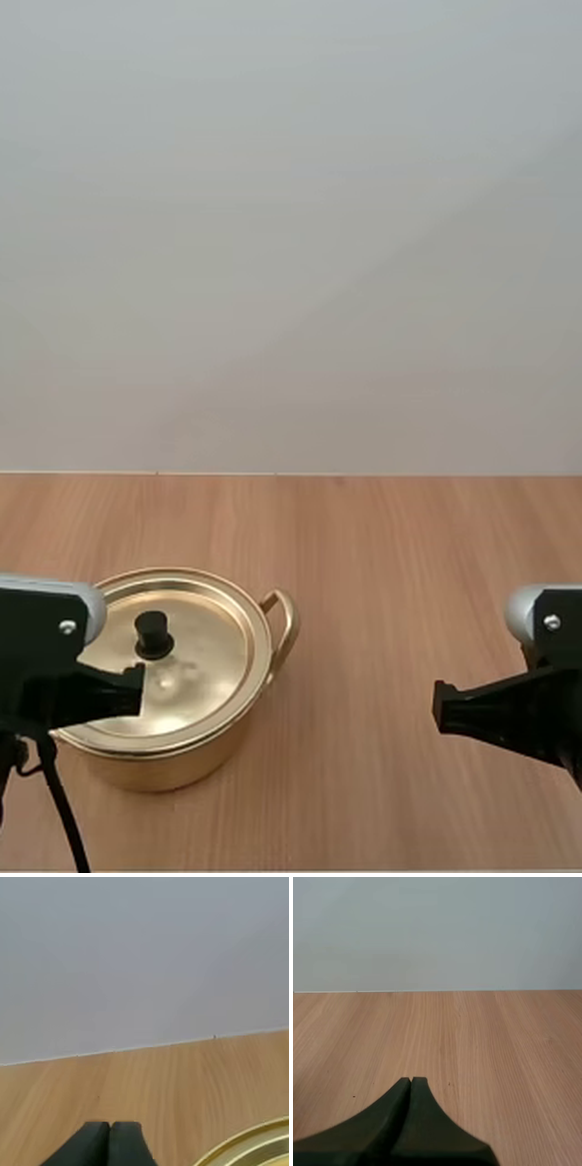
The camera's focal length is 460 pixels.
Which of the two, the point at (282, 881) or the point at (0, 1060), is further from the camera?
The point at (0, 1060).
I need to know if the point at (166, 949) is closer than 90 cm to the camera.
Yep.
What is the true 3D distance from the point at (73, 953) to the point at (255, 881)?
Approx. 19 cm.
Find the depth of the point at (100, 1074).
Approx. 48 cm.
Please tell me the depth of the point at (255, 881) as seen from the camera.
Approx. 42 cm.
Along the viewing direction, how far away is the point at (269, 1067)?
Approx. 43 cm.
What is the Euclidean distance between the point at (282, 881) and the point at (166, 949)?
Approx. 13 cm.
Say the depth of the point at (73, 953).
Approx. 47 cm.
